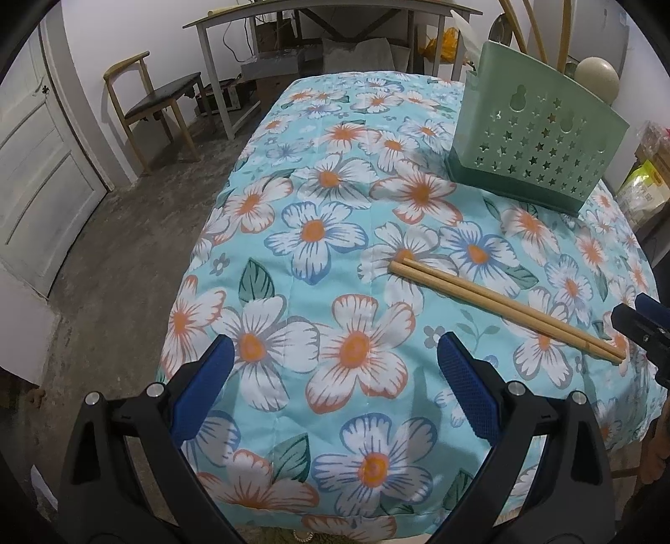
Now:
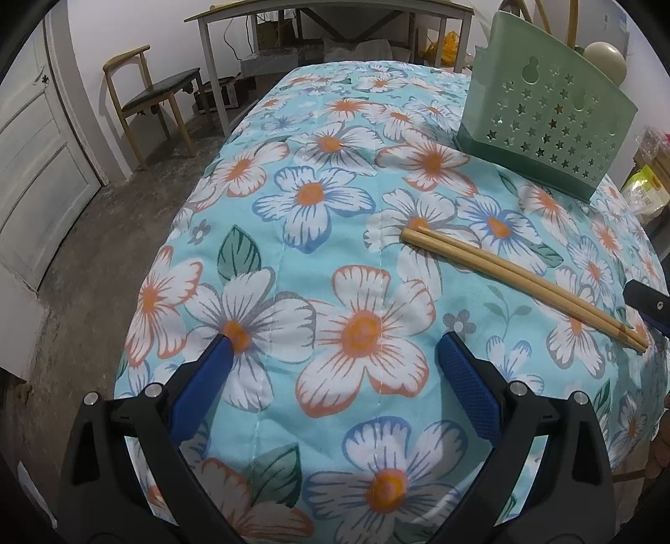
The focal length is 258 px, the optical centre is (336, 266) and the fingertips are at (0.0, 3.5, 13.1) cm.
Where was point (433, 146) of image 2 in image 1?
[422, 177]
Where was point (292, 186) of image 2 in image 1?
[297, 223]
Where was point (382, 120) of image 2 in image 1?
[376, 151]
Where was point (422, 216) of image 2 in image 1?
[408, 248]
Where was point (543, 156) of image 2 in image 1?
[530, 177]
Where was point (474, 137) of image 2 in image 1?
[462, 162]
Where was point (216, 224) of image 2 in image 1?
[234, 257]
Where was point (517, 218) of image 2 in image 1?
[498, 242]
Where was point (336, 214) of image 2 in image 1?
[335, 251]
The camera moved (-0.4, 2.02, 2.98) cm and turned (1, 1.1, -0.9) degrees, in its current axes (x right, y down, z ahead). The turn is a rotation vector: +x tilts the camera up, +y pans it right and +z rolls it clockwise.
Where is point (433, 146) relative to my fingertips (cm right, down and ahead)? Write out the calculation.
Same point in image 1: (422, 177)
Lens distortion: too large to triangulate
Depth by eye: about 16.4 cm
Right of the camera: about 7.1 cm
Down from the camera: about -8.8 cm
From the fingertips = (right, down, depth) - fingertips = (7.1, -8.8, 16.4) - (0.0, 3.5, 13.1) = (7.1, -12.3, 3.3) cm
Between the fingers? no
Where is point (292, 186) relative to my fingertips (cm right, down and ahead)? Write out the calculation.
Same point in image 1: (297, 223)
Lens distortion: small
With the camera's turn undone = (297, 223) rotated by (-1, -1.1, 0.9) degrees = (293, 227)
Parallax in y = 227 - 186 = 41 px
Pixels from centre = 227 - 266 = -39 px
Depth = (focal length * move down - pixels from centre * move ahead) / parallax = (258 * 2.02 - (-39) * 2.98) / 41 = (521.16 - (-116.22)) / 41 = 637.38 / 41 = 15.5 cm
Right of the camera: about -2.8 cm
Down from the camera: about -5.0 cm
From the fingertips = (right, down, depth) - fingertips = (-2.8, -5.0, 15.5) - (0.0, 3.5, 13.1) = (-2.8, -8.5, 2.4) cm
Between the fingers? no
